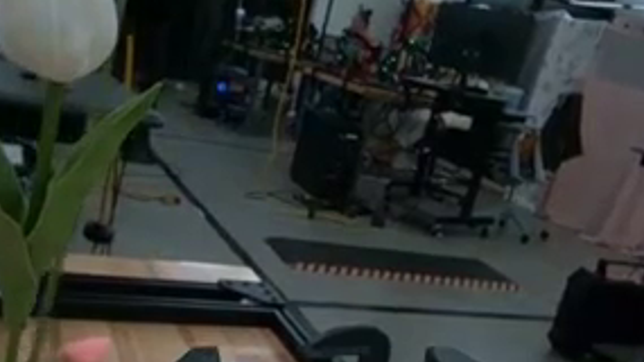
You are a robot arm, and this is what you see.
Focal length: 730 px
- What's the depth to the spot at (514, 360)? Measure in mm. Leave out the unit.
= 2943
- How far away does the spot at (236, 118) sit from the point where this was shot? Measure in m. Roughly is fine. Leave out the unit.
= 5.58
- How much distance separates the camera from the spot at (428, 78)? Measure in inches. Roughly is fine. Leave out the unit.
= 191
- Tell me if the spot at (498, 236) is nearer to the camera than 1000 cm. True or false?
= true
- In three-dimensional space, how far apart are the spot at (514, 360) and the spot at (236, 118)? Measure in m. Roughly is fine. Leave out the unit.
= 3.22
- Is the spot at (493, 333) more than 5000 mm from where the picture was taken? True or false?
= false
